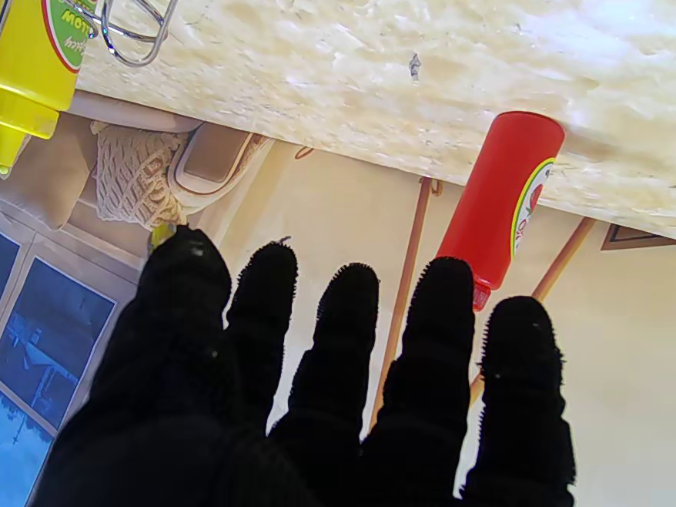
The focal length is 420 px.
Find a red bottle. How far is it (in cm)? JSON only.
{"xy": [523, 140], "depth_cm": 27.2}
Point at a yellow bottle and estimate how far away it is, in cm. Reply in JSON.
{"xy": [31, 78], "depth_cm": 20.6}
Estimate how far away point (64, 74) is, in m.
0.21
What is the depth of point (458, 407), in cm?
11.1
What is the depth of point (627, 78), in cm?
20.4
